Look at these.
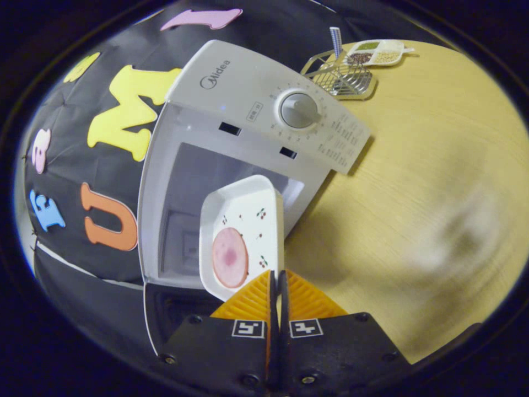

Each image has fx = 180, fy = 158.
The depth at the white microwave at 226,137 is 7.1 inches.
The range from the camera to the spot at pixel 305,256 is 10.8 inches.
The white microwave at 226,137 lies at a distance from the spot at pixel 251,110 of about 2.1 inches.
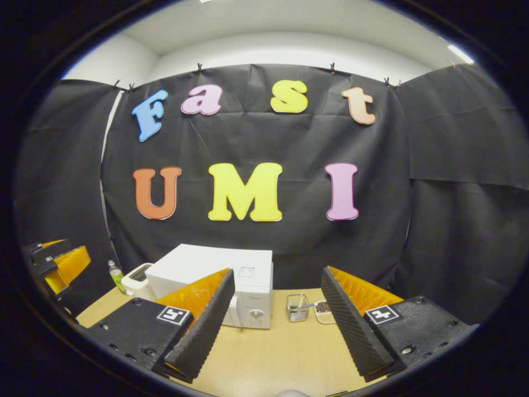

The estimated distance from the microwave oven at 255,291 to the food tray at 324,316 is 13.8 inches.
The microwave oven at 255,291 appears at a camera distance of 16.2 inches.
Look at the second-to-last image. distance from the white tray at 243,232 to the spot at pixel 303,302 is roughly 4.8 inches
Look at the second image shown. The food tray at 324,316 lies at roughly 19.8 inches from the camera.
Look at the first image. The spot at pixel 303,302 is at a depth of 3.5 inches.
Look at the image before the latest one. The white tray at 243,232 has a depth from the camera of 7.8 inches.
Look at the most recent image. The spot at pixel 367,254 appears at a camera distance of 30.9 inches.
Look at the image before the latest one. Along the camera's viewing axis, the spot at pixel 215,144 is 7.2 inches out.
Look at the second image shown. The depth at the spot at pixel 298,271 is 31.8 inches.
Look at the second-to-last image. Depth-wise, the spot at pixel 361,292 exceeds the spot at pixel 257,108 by 1.1 inches.
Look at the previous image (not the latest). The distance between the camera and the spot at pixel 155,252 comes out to 8.7 inches.
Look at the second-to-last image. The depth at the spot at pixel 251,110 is 5.5 inches.
